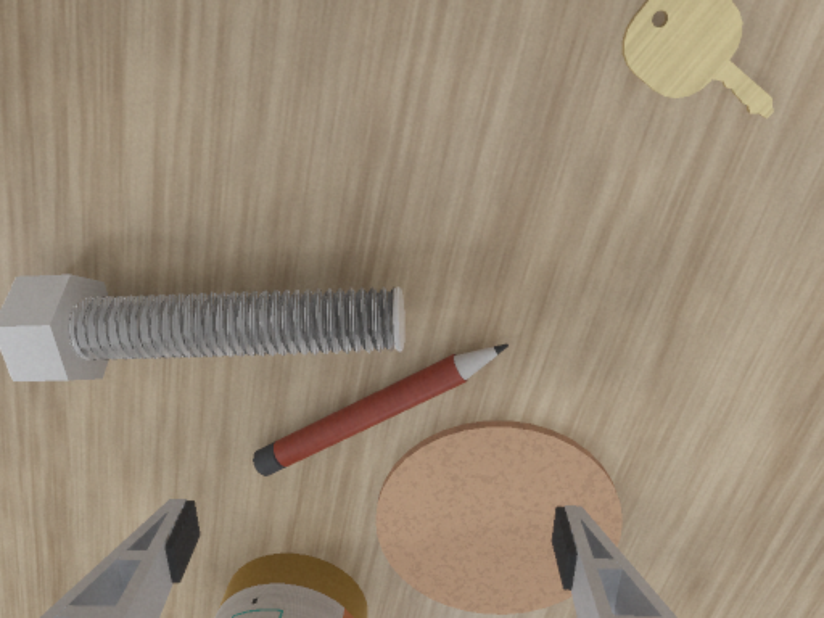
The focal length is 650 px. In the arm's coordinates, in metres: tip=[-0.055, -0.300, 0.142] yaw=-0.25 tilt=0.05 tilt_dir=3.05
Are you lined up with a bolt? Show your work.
Bolt: pixel (92, 329)
Where the gripper would land: (393, 403)
Offset right in the image ≈ -0.088 m
Offset up in the image ≈ 0.029 m
Image right, in the arm's axes = (cos(yaw), sin(yaw)) = (cos(-0.25), sin(-0.25)) = (0.969, -0.247)
Image up, in the arm's axes = (-sin(yaw), cos(yaw)) = (0.247, 0.969)
Move = offset right × image right + offset up × image up = -0.088 × (0.969, -0.247) + 0.029 × (0.247, 0.969) = (-0.078, 0.050) m
Target = tip + move = (-0.055, -0.300) + (-0.078, 0.050) = (-0.133, -0.250) m
Length of the move = √((-0.078)² + 0.050²) = 0.093 m
Lined up (within 0.02 m)? 0.093 ≥ 0.02, so no
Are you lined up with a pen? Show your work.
Pen: pixel (372, 409)
Where the gripper would land: (393, 403)
Offset right in the image ≈ -0.007 m
Offset up in the image ≈ -0.004 m
Image right, in the arm's axes = (cos(yaw), sin(yaw)) = (cos(-0.25), sin(-0.25)) = (0.969, -0.247)
Image up, in the arm's axes = (-sin(yaw), cos(yaw)) = (0.247, 0.969)
Move = offset right × image right + offset up × image up = -0.007 × (0.969, -0.247) + (-0.004) × (0.247, 0.969) = (-0.008, -0.002) m
Target = tip + move = (-0.055, -0.300) + (-0.008, -0.002) = (-0.063, -0.302) m
Length of the move = √((-0.008)² + (-0.002)²) = 0.008 m
Lined up (within 0.02 m)? 0.008 < 0.02, so yes
